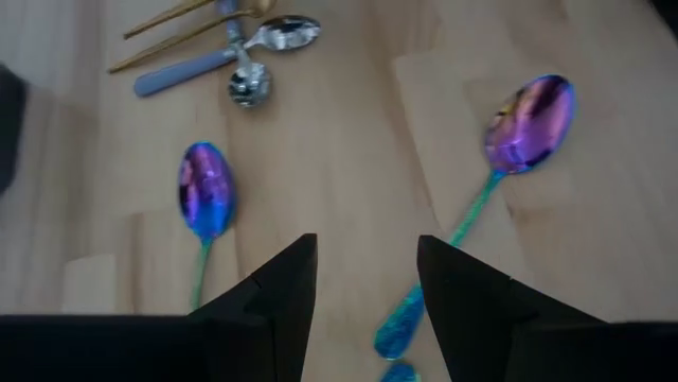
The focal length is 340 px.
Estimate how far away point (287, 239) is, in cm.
23.8
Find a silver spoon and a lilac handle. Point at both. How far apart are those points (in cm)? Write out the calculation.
Silver spoon: pixel (288, 32), depth ≈ 28.5 cm
Lilac handle: pixel (177, 73), depth ≈ 28.5 cm
Offset across the image ≈ 9.9 cm
Depth offset = 28.5 - 28.5 = 0.0 cm
Distance = √(offset across the image² + depth offset²) = √(9.9² + 0.0²) = 9.9 cm
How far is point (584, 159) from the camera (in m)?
0.232
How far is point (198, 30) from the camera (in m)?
0.303
